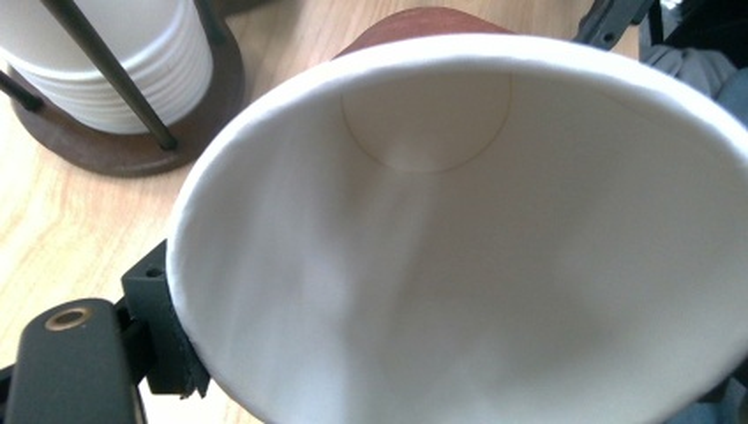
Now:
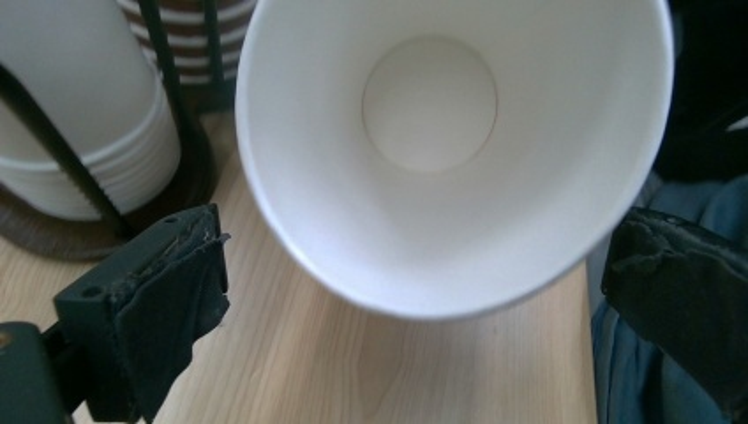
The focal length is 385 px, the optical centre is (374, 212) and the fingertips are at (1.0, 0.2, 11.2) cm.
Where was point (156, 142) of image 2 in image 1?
[188, 45]
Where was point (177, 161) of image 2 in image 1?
[210, 68]
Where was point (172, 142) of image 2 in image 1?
[202, 46]
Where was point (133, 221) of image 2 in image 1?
[176, 133]
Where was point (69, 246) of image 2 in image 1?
[120, 161]
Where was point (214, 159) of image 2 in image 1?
[245, 67]
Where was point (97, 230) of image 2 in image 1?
[144, 143]
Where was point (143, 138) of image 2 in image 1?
[176, 41]
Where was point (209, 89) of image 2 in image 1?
out of view
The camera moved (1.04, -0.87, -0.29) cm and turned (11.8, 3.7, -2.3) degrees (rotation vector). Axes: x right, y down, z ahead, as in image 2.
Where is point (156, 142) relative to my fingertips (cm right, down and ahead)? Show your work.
Same point in image 1: (188, 45)
Lens distortion: small
With the camera's turn undone = (188, 45) rotated by (-11.8, -3.7, 2.3) degrees = (175, 122)
Disparity in y = 122 - 142 = -20 px
Pixels from centre = 122 - 212 = -90 px
Depth = (focal length * move down - pixels from centre * move ahead) / disparity = (385 * (-0.87) - (-90) * (-0.29)) / (-20) = (-334.95 - 26.1) / (-20) = -361.05 / (-20) = 18.1 cm
Right of the camera ≈ -10.4 cm
Down from the camera ≈ -3.3 cm
From the fingertips = (right, down, depth) - fingertips = (-10.4, -3.3, 18.1) - (1.0, 0.2, 11.2) = (-11.4, -3.5, 6.9) cm
Between the fingers? no
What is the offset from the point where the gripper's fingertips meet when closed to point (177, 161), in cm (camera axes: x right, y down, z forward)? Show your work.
Same point in image 1: (210, 68)
Lens distortion: small
With the camera's turn undone = (210, 68) rotated by (-11.8, -3.7, 2.3) degrees = (194, 144)
Disparity in x = 194 - 177 = 17 px
Pixels from centre = 194 - 374 = -180 px
Depth = (focal length * move right - pixels from centre * move ahead) / disparity = (385 * 1.04 - (-180) * (-0.29)) / 17 = (400.4 - 52.2) / 17 = 348.2 / 17 = 20.5 cm
Right of the camera = (x - centre x) * depth / focal length = (177 - 374) * 20.5 / 385 = -10.5 cm
Down from the camera = (y - centre y) * depth / focal length = (161 - 212) * 20.5 / 385 = -2.7 cm
From the fingertips = (right, down, depth) - fingertips = (-10.5, -2.7, 20.5) - (1.0, 0.2, 11.2) = (-11.5, -2.9, 9.3) cm
Between the fingers? no
